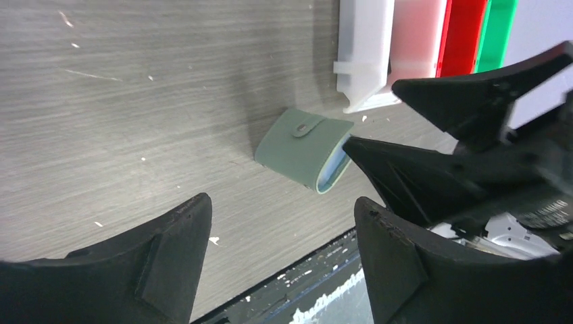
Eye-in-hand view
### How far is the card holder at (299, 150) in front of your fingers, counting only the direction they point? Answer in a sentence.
Only counting the approach direction, the card holder at (299, 150) is forward of the fingertip plane by 11.2 cm.

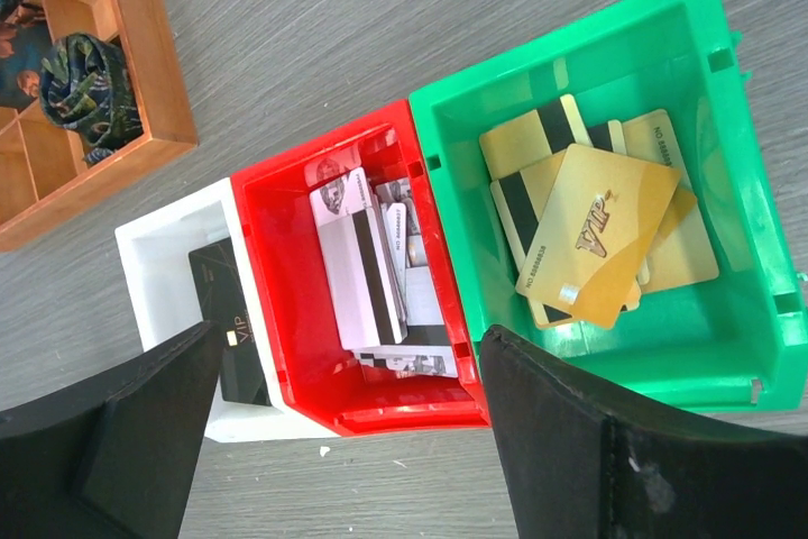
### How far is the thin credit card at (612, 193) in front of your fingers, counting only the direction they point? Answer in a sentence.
Only counting the approach direction, the thin credit card at (612, 193) is forward of the fingertip plane by 10.4 cm.

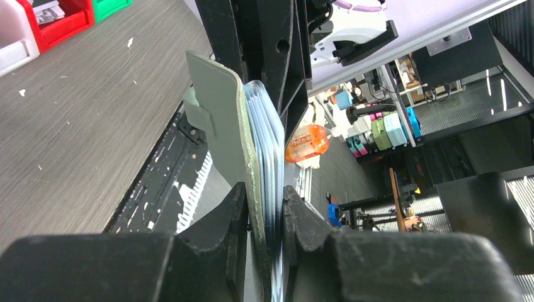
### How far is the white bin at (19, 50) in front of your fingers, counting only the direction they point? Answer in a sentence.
Only counting the approach direction, the white bin at (19, 50) is forward of the fingertip plane by 23.6 cm.

